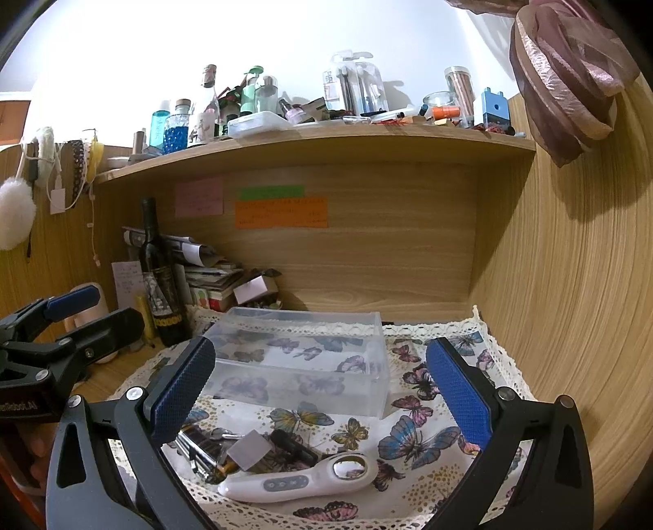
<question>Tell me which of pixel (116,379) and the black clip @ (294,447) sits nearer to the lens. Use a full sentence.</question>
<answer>Of the black clip @ (294,447) and pixel (116,379), the one nearer the lens is the black clip @ (294,447).</answer>
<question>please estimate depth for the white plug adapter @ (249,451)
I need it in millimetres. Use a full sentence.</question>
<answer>The white plug adapter @ (249,451) sits 189 mm from the camera.</answer>
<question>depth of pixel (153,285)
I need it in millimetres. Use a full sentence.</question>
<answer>Pixel (153,285) is at a depth of 388 mm.</answer>
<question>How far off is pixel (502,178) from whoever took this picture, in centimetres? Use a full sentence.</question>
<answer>Pixel (502,178) lies at roughly 32.1 cm from the camera.</answer>
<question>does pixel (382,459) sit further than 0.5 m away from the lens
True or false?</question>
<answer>false</answer>
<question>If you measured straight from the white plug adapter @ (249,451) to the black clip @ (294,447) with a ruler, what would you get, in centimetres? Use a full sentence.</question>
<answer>The direct distance between the white plug adapter @ (249,451) and the black clip @ (294,447) works out to 5.4 cm.</answer>
